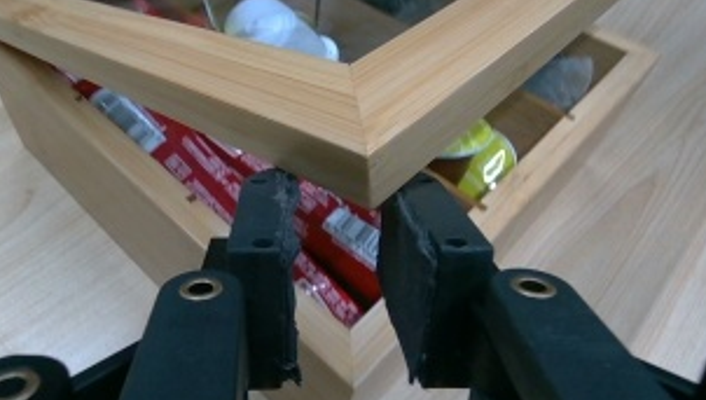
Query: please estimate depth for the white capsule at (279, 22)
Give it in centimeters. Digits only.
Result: 23.9
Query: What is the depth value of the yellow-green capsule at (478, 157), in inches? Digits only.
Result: 8.4
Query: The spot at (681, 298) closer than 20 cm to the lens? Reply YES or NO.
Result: NO
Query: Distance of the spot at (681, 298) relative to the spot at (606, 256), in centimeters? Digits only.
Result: 3.8
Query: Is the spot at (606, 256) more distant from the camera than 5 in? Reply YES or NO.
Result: YES
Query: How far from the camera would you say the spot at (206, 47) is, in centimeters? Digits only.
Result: 12.5
